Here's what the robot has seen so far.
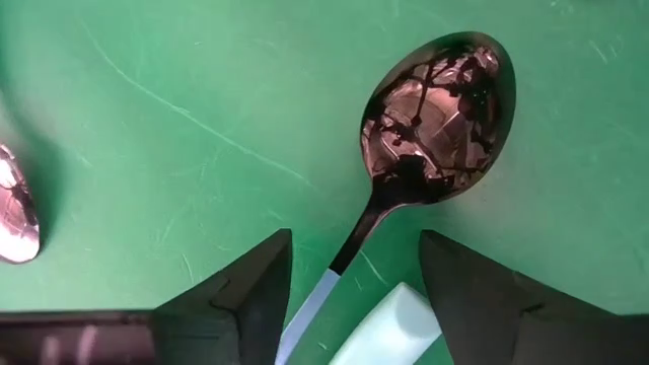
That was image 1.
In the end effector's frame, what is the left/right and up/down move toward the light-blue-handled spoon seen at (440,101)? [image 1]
right 2.2 cm, then up 4.6 cm

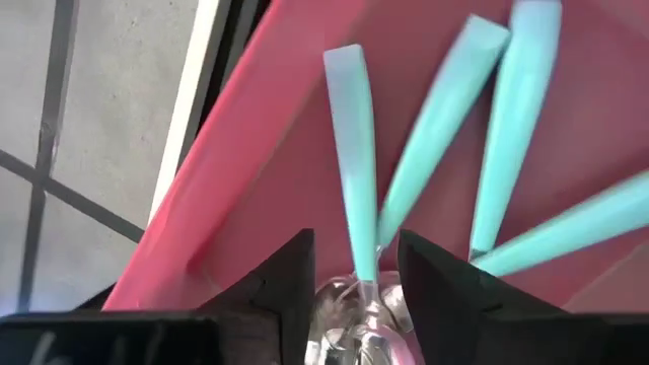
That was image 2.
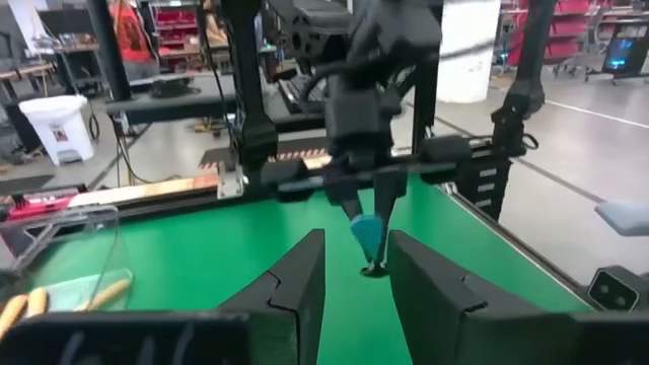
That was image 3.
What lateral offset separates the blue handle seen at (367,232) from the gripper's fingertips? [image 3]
right 2.4 cm

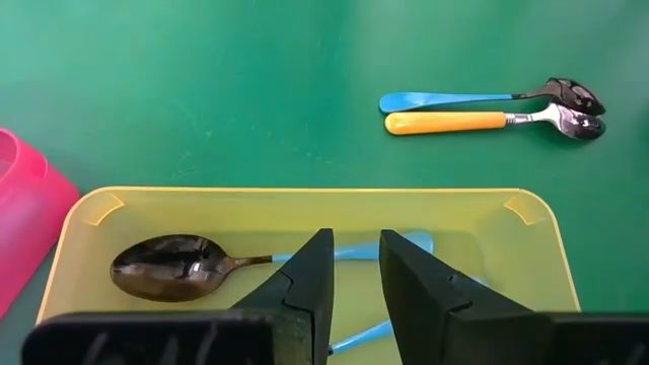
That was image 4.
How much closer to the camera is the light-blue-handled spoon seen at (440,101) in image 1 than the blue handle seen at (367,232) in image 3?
19.2 cm

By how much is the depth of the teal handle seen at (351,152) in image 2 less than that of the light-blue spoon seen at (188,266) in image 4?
3.5 cm

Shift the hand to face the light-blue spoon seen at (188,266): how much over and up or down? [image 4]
left 9.1 cm, then down 5.4 cm

